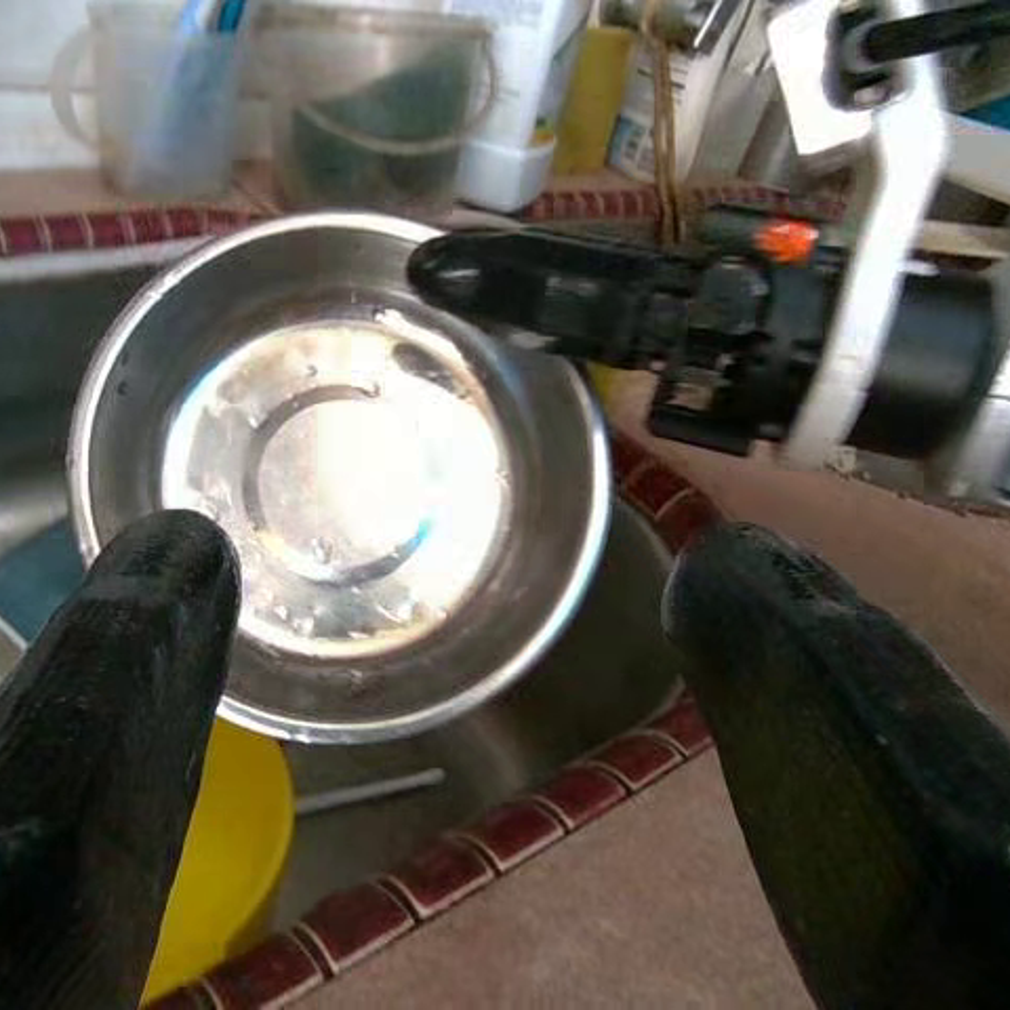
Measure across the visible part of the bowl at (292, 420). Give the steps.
Actual size: about 14.1 cm
Opposite edges: (166, 274), (516, 678)
Size in the image = sqrt((516 - 166)^2 + (678 - 274)^2) = 535 px
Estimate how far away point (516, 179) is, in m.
0.48
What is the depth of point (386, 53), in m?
0.37
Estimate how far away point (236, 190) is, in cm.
42.7
